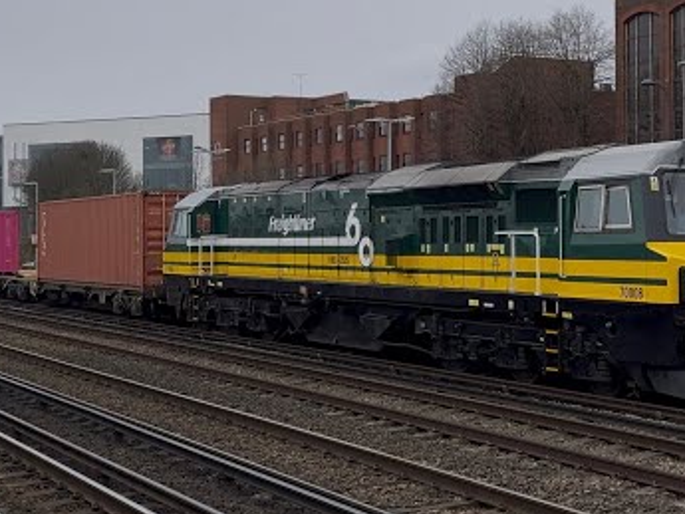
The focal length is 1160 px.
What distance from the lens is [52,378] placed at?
811 inches

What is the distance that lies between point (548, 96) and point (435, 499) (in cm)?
4522

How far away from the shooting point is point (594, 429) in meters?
14.2

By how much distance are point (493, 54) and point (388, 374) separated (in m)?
41.3

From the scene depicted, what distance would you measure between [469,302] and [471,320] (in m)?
0.60

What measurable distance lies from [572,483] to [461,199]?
813 cm

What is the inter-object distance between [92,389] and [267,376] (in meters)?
3.26

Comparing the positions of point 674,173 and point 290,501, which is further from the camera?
point 674,173

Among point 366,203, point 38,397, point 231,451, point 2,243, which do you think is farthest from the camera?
point 2,243

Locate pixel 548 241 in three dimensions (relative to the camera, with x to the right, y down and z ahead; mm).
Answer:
(2991, -239, 17337)

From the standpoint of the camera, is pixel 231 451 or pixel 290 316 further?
pixel 290 316

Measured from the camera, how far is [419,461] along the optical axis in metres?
13.1

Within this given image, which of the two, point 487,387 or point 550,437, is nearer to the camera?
point 550,437

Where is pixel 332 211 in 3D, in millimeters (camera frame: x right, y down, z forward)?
(-202, -913, 23325)

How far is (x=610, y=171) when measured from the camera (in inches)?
643

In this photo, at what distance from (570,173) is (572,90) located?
4013 cm

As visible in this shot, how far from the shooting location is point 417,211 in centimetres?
2065

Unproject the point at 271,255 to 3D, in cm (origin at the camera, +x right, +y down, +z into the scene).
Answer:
(-156, -4, 2532)

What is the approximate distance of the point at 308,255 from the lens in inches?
940

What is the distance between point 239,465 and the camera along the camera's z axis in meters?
11.9

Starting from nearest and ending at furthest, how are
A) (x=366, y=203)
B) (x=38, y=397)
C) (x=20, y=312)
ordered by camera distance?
(x=38, y=397)
(x=366, y=203)
(x=20, y=312)

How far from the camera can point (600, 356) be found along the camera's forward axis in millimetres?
16683

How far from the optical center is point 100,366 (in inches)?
874
